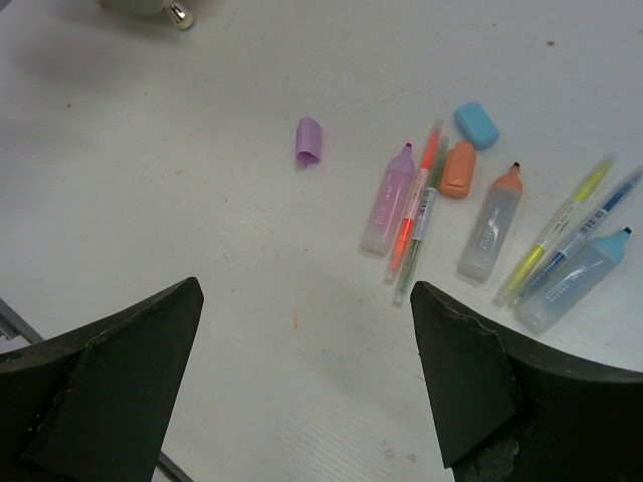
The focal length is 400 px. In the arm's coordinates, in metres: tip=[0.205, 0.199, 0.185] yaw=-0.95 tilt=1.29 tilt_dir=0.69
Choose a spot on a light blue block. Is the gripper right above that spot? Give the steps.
Light blue block: pixel (474, 123)
Where the gripper would land: (362, 351)
Offset right in the image ≈ 0.104 m
Offset up in the image ≈ 0.181 m
Image right, in the arm's axes = (cos(yaw), sin(yaw)) = (cos(-0.95), sin(-0.95)) = (0.582, -0.813)
Image up, in the arm's axes = (-sin(yaw), cos(yaw)) = (0.813, 0.582)
Move = offset right * image right + offset up * image up = 0.104 * (0.582, -0.813) + 0.181 * (0.813, 0.582) = (0.208, 0.021) m
Goal = tip + move = (0.205, 0.199) + (0.208, 0.021) = (0.413, 0.220) m
Distance to move = sqrt(0.208^2 + 0.021^2) = 0.209 m
Lined up (within 0.02 m)? 0.209 >= 0.02, so no
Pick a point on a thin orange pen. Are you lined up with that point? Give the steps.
Thin orange pen: pixel (420, 181)
Where the gripper would land: (362, 351)
Offset right in the image ≈ 0.056 m
Offset up in the image ≈ 0.136 m
Image right, in the arm's axes = (cos(yaw), sin(yaw)) = (cos(-0.95), sin(-0.95)) = (0.582, -0.813)
Image up, in the arm's axes = (-sin(yaw), cos(yaw)) = (0.813, 0.582)
Move = offset right * image right + offset up * image up = 0.056 * (0.582, -0.813) + 0.136 * (0.813, 0.582) = (0.143, 0.034) m
Goal = tip + move = (0.205, 0.199) + (0.143, 0.034) = (0.348, 0.233) m
Distance to move = sqrt(0.143^2 + 0.034^2) = 0.147 m
Lined up (within 0.02 m)? 0.147 >= 0.02, so no
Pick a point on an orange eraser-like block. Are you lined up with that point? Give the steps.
Orange eraser-like block: pixel (456, 178)
Where the gripper would land: (362, 351)
Offset right in the image ≈ 0.084 m
Offset up in the image ≈ 0.131 m
Image right, in the arm's axes = (cos(yaw), sin(yaw)) = (cos(-0.95), sin(-0.95)) = (0.582, -0.813)
Image up, in the arm's axes = (-sin(yaw), cos(yaw)) = (0.813, 0.582)
Move = offset right * image right + offset up * image up = 0.084 * (0.582, -0.813) + 0.131 * (0.813, 0.582) = (0.155, 0.008) m
Goal = tip + move = (0.205, 0.199) + (0.155, 0.008) = (0.360, 0.207) m
Distance to move = sqrt(0.155^2 + 0.008^2) = 0.155 m
Lined up (within 0.02 m)? 0.155 >= 0.02, so no
